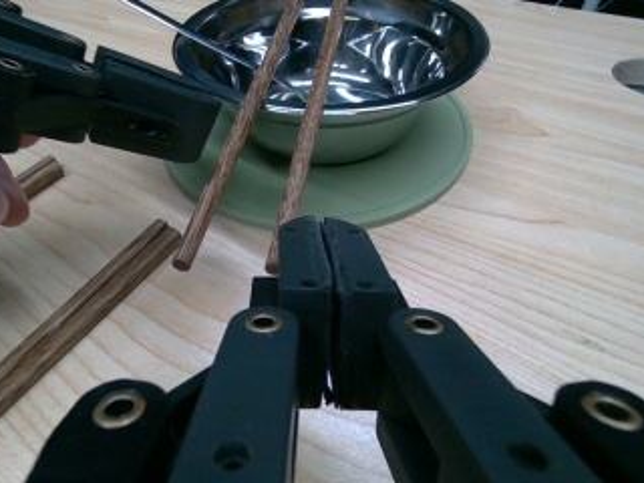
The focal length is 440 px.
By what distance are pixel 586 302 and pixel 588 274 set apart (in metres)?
0.014

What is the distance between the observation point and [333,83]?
0.226 m

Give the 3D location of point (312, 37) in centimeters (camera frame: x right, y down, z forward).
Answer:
(-0.5, -11.3, 24.1)

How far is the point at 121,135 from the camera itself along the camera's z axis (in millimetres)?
128

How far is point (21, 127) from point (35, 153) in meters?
0.149

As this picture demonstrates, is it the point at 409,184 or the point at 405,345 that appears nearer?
the point at 405,345

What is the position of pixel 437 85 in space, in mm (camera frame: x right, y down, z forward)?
(42, -57, 164)

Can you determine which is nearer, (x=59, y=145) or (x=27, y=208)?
(x=27, y=208)

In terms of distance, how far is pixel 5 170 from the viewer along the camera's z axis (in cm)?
12.9

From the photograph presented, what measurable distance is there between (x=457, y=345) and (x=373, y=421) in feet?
0.258

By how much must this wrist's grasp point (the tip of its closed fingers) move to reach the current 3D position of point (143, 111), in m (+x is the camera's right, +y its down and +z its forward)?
(-0.052, -0.045, 0.014)

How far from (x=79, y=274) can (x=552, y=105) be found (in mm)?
255

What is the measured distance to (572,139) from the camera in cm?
23.1

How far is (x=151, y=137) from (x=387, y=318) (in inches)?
3.86

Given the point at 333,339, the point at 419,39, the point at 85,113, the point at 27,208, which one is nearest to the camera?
the point at 333,339

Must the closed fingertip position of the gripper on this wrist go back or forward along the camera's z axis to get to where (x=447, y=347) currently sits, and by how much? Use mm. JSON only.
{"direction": "back", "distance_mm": 48}

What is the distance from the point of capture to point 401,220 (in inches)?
7.49

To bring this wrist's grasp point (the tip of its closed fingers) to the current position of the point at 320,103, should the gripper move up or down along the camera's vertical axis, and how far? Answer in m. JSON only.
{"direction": "up", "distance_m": 0.055}

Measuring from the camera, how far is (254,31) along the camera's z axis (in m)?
0.233

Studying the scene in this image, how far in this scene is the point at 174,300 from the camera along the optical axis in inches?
6.29

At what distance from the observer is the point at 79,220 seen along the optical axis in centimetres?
18.7

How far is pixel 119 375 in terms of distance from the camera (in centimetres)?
14.0

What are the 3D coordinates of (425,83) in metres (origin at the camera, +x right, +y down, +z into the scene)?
(0.048, -0.075, 0.211)

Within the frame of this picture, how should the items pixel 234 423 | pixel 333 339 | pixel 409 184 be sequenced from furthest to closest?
pixel 409 184, pixel 333 339, pixel 234 423

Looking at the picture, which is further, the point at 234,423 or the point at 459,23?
the point at 459,23

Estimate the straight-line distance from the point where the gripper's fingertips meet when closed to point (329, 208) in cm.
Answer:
7.9

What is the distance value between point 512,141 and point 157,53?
0.237 metres
